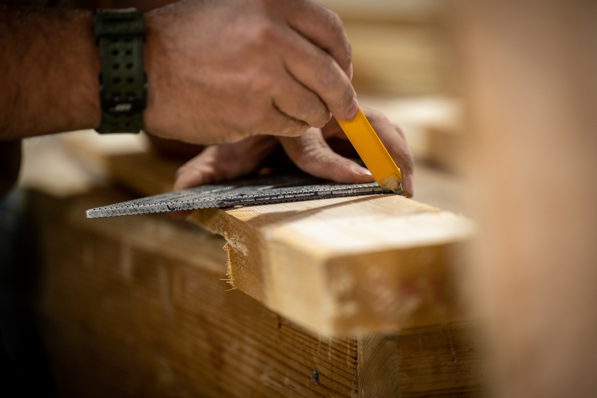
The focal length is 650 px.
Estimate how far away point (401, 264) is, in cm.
24.2
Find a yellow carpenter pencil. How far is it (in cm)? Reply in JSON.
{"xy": [372, 152], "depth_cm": 32.5}
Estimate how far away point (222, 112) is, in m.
0.304
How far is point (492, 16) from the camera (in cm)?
20.2
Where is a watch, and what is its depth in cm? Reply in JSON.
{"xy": [121, 69], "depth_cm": 29.4}
